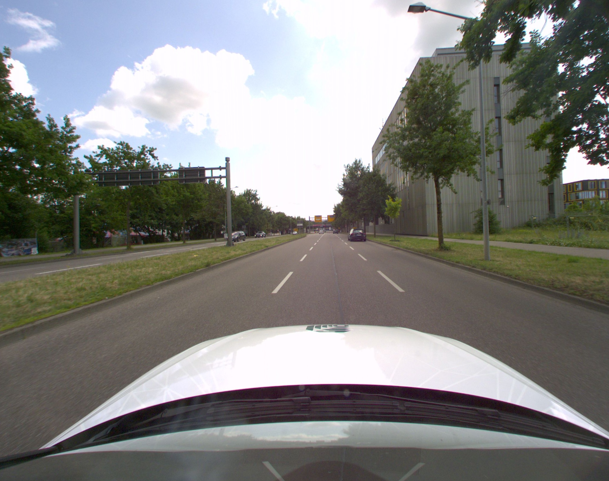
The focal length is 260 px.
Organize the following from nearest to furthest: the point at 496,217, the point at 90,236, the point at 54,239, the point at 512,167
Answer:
1. the point at 496,217
2. the point at 512,167
3. the point at 54,239
4. the point at 90,236

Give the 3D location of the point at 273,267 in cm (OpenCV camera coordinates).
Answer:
(-115, 102, 1031)

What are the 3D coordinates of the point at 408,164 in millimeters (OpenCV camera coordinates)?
(6347, -4562, 15133)

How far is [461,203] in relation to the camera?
3215cm

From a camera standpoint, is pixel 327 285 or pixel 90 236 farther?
pixel 90 236

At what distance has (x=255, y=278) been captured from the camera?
26.2 feet

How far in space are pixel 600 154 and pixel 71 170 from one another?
28.3 meters

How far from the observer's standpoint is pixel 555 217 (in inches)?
1224

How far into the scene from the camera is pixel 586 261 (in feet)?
27.2

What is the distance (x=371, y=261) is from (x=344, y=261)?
3.94 feet

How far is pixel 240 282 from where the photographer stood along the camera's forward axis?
7.54m

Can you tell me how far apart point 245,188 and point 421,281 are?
6269cm

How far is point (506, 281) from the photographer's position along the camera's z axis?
6539mm

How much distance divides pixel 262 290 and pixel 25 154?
17.5 meters

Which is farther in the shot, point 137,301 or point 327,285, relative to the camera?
point 327,285

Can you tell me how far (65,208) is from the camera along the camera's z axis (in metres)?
35.4

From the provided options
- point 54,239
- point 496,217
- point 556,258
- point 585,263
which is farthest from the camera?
point 54,239

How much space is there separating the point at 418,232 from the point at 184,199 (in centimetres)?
3229

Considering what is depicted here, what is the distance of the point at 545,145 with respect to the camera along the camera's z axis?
287 inches

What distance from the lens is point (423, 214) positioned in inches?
1333

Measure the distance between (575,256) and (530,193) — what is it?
29885 mm

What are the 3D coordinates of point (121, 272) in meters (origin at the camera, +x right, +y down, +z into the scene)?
(-5.99, 1.01, 9.18)

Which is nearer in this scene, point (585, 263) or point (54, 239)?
point (585, 263)
